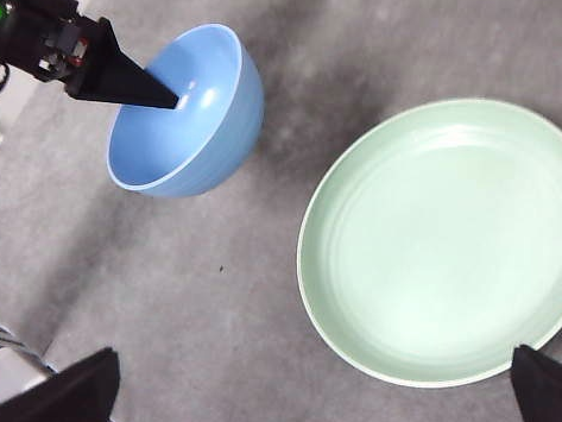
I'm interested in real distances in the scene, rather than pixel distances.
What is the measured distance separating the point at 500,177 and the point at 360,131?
0.125m

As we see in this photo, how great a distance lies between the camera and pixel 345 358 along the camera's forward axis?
0.335 m

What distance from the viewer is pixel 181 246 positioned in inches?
19.59

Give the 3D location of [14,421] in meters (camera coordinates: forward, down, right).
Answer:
(0.090, 0.035, -0.044)

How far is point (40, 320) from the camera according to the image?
561mm

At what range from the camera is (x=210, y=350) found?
1.403 feet

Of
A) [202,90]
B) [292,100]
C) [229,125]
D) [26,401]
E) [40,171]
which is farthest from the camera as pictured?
[40,171]

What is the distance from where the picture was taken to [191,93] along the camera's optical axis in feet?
1.492

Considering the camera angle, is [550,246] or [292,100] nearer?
[550,246]

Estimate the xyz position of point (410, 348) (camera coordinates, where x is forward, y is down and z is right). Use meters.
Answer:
(0.334, 0.088, 0.082)

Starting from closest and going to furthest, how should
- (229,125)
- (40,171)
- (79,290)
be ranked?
(229,125), (79,290), (40,171)

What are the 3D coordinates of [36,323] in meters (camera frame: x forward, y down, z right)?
(0.563, 0.116, -0.249)

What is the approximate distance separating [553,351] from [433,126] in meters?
0.173

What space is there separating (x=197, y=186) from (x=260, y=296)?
0.106m

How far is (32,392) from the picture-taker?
101 mm

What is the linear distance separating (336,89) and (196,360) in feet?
0.853

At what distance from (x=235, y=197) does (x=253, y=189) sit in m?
0.020

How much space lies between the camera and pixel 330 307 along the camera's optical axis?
1.215 ft

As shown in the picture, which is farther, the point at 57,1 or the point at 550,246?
the point at 57,1

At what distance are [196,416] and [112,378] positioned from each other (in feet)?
1.021

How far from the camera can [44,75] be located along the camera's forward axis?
0.405m

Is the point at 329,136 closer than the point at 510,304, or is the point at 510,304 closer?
the point at 510,304

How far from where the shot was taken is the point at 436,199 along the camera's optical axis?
1.224 ft
